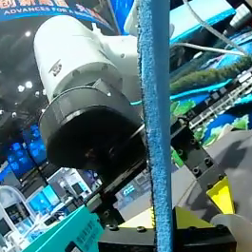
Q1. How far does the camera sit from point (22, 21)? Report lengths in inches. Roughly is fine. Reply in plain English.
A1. Point (22, 21) appears at a camera distance of 142 inches.

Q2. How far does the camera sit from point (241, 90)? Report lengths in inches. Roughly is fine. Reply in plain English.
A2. Point (241, 90) appears at a camera distance of 86 inches.

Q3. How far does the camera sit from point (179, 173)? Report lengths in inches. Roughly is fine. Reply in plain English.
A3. Point (179, 173) appears at a camera distance of 31 inches.

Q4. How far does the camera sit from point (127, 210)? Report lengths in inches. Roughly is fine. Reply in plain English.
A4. Point (127, 210) appears at a camera distance of 32 inches.

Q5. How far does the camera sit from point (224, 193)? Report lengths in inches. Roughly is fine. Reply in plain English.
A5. Point (224, 193) appears at a camera distance of 5 inches.

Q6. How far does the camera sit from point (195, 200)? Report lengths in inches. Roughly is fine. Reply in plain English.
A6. Point (195, 200) appears at a camera distance of 17 inches.

